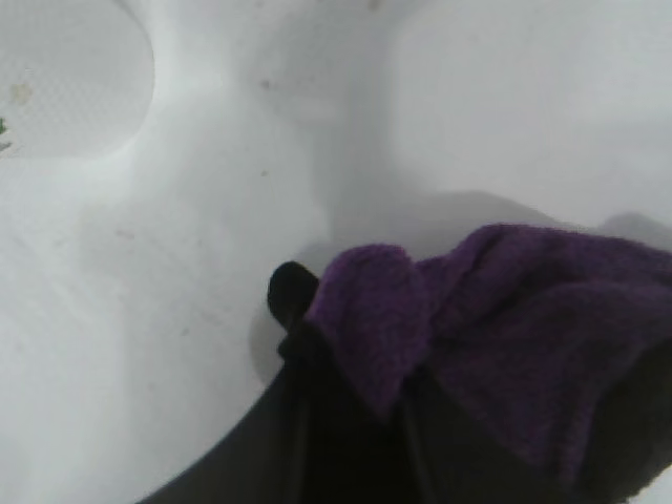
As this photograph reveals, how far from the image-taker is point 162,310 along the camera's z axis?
18.2cm

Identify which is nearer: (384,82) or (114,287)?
(384,82)

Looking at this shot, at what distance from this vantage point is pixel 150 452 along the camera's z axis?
181 millimetres

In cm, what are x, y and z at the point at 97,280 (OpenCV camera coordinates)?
(-8.5, 1.4, 19.0)

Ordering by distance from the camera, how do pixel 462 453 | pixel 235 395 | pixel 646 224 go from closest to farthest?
pixel 462 453
pixel 646 224
pixel 235 395

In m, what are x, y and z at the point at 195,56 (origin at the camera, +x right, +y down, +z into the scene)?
(-0.048, -0.061, 0.180)

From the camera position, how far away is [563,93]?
0.14m

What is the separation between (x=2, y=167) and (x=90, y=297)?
2.52 inches

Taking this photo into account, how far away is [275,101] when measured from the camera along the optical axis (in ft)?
0.56

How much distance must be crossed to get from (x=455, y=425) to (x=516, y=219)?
0.255 ft

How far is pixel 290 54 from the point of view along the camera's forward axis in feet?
0.55

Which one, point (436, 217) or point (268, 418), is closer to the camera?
point (268, 418)

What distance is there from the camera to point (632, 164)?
0.14 m

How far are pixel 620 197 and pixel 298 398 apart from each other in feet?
0.32

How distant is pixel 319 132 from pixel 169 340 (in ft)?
0.28

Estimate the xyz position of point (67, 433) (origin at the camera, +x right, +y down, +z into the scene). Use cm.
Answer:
(-9.6, 6.8, 19.1)

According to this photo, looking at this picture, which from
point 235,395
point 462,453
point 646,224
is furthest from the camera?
point 235,395

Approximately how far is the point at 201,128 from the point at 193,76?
18 millimetres

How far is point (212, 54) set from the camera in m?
0.18

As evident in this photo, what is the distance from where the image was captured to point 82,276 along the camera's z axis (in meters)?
0.19

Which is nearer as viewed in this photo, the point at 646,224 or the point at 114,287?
the point at 646,224

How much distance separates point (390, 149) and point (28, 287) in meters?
0.14

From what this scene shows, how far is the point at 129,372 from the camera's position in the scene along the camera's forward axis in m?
0.18
